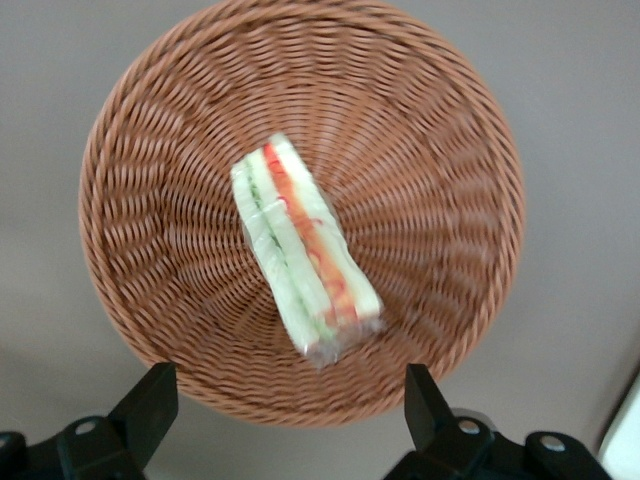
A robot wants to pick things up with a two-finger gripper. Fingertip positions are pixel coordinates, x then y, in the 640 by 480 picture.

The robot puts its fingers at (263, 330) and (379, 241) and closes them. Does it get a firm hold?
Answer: Yes

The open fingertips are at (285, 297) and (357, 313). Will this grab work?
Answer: No

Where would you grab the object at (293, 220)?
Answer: [[282, 327], [348, 245]]

